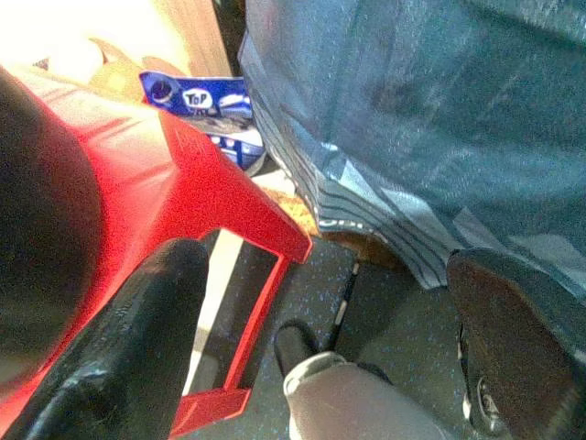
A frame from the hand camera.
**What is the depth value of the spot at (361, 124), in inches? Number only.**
11.6

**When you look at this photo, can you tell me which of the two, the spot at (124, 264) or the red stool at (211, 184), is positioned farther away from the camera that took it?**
red stool at (211, 184)

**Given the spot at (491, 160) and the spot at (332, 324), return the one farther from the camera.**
spot at (332, 324)

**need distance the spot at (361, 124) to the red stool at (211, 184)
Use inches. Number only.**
5.0

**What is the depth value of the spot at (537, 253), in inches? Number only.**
13.9

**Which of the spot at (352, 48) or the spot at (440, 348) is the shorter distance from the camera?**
spot at (352, 48)

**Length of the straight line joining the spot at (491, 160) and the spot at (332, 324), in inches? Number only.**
18.8

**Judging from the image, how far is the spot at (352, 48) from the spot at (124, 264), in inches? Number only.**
7.9

